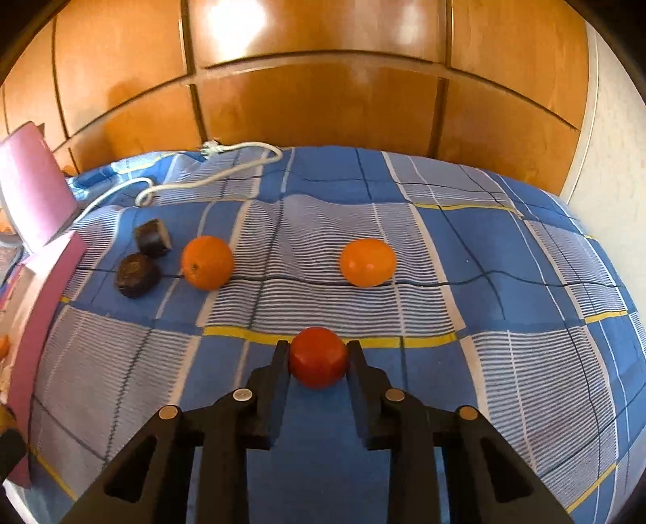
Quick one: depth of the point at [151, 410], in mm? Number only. 107
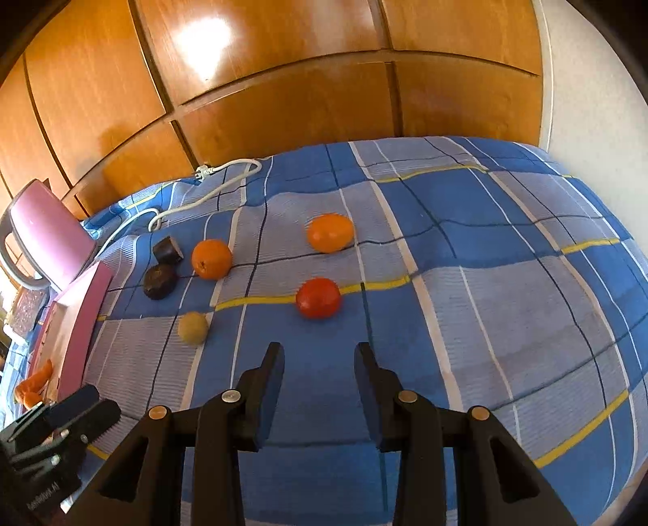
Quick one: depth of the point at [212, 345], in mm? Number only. 175
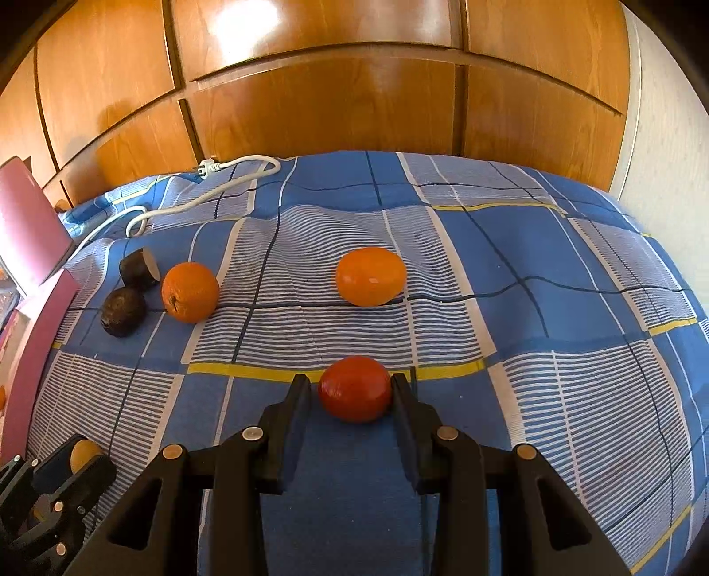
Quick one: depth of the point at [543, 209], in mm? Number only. 212
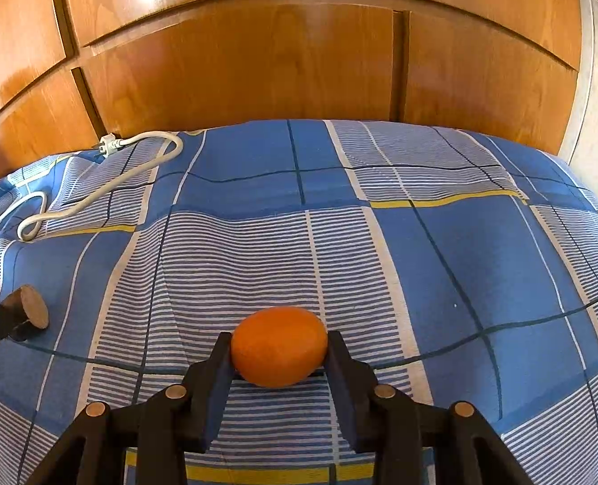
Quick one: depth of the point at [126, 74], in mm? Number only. 235
